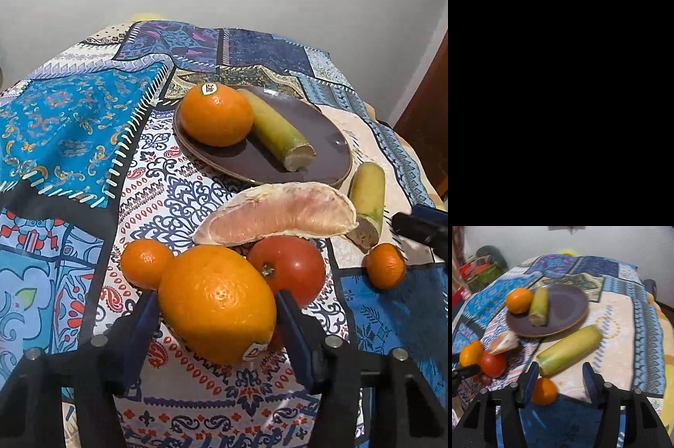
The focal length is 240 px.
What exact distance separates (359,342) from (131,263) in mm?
161

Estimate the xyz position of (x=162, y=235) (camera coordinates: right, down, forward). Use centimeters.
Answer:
(-4.3, 0.8, 16.4)

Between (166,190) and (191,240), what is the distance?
0.157 feet

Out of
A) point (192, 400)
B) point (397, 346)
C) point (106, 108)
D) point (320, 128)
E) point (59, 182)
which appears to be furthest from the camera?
point (320, 128)

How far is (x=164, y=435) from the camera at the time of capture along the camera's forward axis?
0.261ft

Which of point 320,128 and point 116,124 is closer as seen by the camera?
point 116,124

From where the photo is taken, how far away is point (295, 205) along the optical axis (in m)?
0.15

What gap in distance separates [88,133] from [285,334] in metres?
0.25

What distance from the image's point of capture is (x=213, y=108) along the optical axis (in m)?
0.18

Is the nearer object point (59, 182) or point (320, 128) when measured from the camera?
point (59, 182)

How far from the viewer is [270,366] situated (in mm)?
121

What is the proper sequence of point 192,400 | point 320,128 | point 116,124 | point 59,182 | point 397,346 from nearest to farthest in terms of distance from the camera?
point 192,400 < point 397,346 < point 59,182 < point 116,124 < point 320,128

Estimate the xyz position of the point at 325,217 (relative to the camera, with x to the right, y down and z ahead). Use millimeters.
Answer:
(60, -4, 134)

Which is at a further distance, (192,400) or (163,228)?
(163,228)

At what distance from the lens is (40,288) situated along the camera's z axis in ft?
0.39

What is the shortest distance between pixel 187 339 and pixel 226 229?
0.08m

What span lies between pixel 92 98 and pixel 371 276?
0.33 metres

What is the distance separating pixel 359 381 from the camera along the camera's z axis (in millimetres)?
52

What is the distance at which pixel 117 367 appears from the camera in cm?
6.2

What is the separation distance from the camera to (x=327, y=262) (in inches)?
6.79

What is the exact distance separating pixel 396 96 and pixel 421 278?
2235mm

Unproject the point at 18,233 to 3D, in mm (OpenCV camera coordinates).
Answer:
(-143, 5, 122)

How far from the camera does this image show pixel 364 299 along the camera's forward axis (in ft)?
0.52
